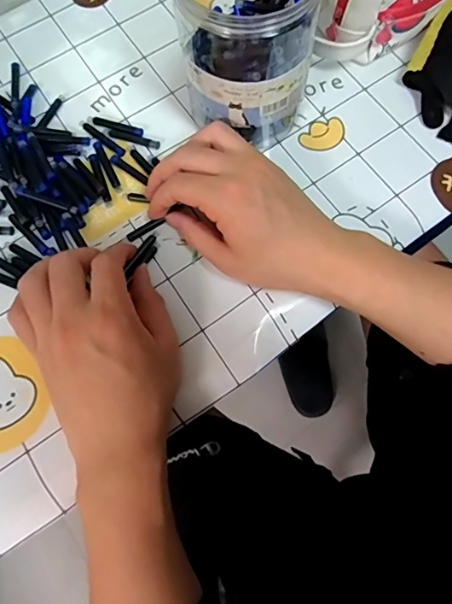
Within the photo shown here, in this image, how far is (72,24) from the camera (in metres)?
0.441

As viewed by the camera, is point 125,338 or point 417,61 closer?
point 125,338

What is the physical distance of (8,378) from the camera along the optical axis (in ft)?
1.209

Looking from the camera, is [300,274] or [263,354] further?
[263,354]

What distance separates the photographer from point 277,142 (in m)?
0.404

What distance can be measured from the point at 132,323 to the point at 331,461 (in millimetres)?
846

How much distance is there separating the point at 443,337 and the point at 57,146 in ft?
1.115

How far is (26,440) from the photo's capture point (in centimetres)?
35.8

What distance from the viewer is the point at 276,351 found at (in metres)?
0.376

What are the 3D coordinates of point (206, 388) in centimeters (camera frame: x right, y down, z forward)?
(-1.3, 6.0, 36.6)

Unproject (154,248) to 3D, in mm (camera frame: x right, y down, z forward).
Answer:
(-56, -44, 379)

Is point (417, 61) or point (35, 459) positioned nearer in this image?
point (35, 459)

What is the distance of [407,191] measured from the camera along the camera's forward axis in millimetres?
388

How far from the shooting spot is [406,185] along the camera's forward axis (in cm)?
39.0

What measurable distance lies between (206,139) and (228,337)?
0.495ft

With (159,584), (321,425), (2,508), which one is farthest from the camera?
(321,425)

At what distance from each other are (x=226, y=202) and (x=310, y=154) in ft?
0.416

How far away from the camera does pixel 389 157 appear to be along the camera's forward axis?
398 mm

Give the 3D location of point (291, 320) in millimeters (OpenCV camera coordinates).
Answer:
(51, 12, 375)

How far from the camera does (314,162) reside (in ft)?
1.310

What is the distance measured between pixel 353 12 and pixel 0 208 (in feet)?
1.103

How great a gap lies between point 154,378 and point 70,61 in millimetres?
311

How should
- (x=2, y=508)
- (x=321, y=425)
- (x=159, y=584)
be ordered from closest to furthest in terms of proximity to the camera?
1. (x=159, y=584)
2. (x=2, y=508)
3. (x=321, y=425)
